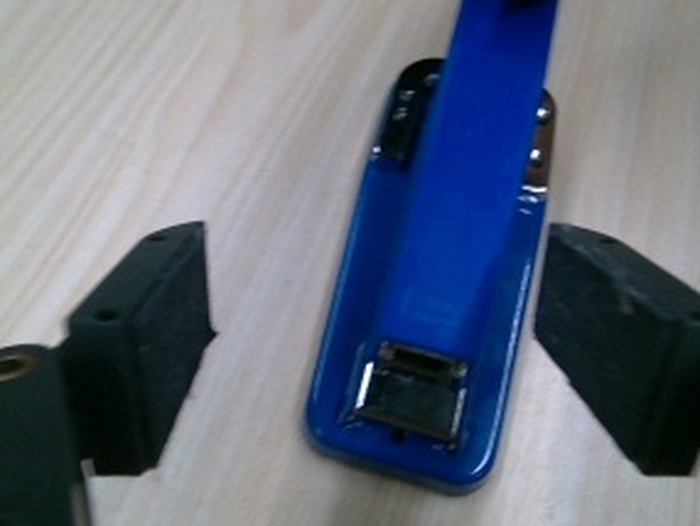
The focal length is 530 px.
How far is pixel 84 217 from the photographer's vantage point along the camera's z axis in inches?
6.63

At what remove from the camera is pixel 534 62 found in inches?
5.16

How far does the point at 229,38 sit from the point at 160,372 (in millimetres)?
167

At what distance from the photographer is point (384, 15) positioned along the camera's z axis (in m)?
0.214

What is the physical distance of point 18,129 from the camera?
18.5 centimetres

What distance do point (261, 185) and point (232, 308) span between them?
4.4 cm

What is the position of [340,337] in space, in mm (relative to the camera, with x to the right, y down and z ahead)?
(-3, 20, 142)

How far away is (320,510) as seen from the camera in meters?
0.131

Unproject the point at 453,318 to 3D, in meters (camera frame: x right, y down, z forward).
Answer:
(0.022, 0.012, 0.114)

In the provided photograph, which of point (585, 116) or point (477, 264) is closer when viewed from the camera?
point (477, 264)

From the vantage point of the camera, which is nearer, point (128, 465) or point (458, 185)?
point (128, 465)

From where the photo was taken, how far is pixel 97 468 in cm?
7.6

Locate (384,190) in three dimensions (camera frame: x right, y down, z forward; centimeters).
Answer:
(1.0, -2.2, 16.1)

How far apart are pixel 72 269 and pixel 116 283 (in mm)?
95

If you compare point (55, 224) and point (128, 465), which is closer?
point (128, 465)

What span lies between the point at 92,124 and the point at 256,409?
12.0cm

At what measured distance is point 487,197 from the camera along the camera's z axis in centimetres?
12.0

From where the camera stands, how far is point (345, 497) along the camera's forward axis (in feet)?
0.434

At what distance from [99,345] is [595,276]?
0.072 m

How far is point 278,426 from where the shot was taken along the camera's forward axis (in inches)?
5.51

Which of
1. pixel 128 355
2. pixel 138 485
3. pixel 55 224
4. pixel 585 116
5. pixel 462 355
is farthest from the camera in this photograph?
pixel 585 116

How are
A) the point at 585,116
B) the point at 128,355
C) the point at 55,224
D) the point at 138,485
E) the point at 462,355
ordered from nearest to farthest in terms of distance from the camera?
the point at 128,355 → the point at 462,355 → the point at 138,485 → the point at 55,224 → the point at 585,116

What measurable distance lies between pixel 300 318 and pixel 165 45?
12.7 centimetres
